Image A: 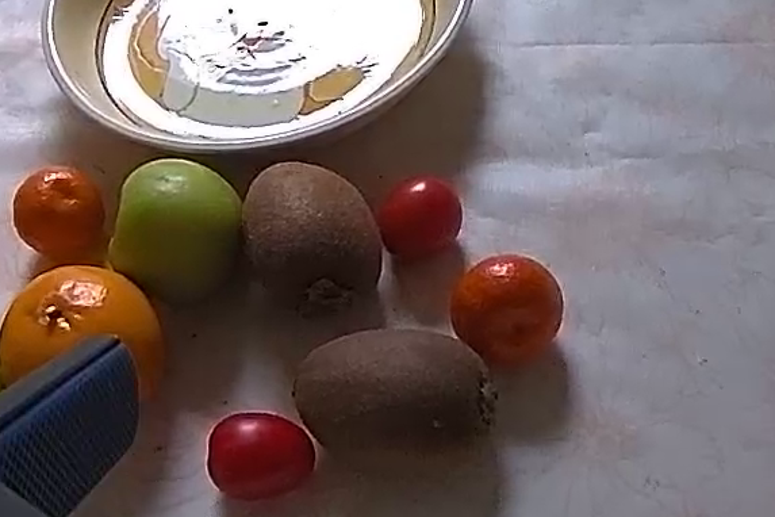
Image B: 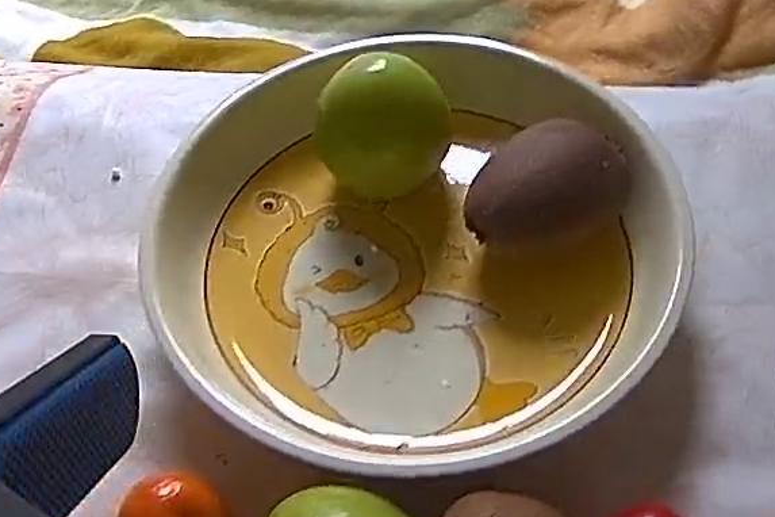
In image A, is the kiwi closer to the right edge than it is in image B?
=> no
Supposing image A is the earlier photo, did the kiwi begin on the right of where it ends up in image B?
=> no
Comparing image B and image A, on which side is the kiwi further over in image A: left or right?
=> left
